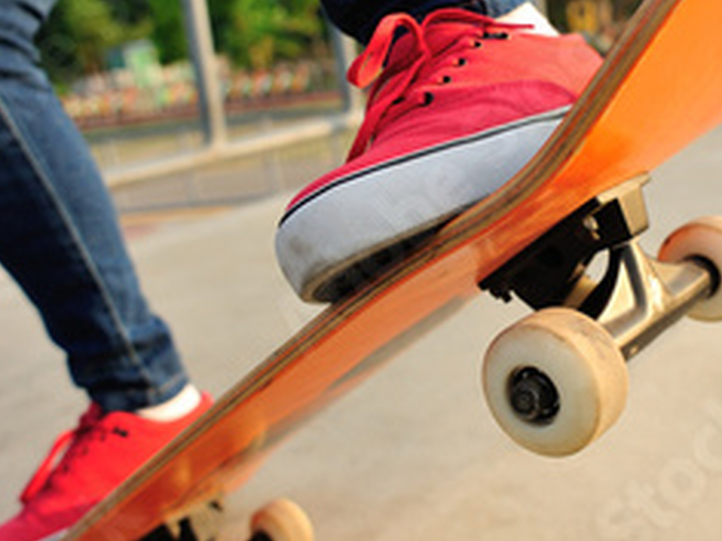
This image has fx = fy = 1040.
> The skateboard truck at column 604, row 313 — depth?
62.1 centimeters
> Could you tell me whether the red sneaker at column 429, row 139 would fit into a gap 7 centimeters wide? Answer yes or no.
no
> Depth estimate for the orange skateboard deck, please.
55.8 centimeters
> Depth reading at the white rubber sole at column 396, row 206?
57.9 centimeters
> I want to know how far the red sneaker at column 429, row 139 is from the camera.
59.8 centimeters
